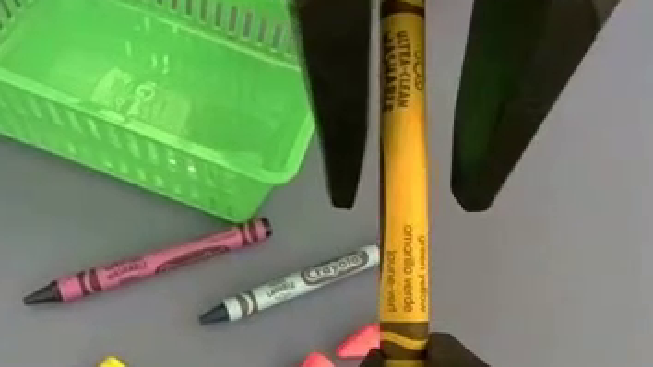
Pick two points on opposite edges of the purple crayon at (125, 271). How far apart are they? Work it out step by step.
Physical size ≈ 9.1 cm
Edges: (24, 302), (270, 228)
Size in the image = √((270 - 24)² + (302 - 228)²) = 257 px
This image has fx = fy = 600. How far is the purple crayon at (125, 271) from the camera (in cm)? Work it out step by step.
Depth = focal length × physical size / size in the image = 600 × 9.1 / 257 = 21.2 cm
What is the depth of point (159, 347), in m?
0.21
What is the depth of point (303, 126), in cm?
19.7
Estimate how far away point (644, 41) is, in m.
0.34
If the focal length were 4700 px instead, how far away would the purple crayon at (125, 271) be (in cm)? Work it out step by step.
Depth = focal length × physical size / size in the image = 4700 × 9.1 / 257 = 166.4 cm
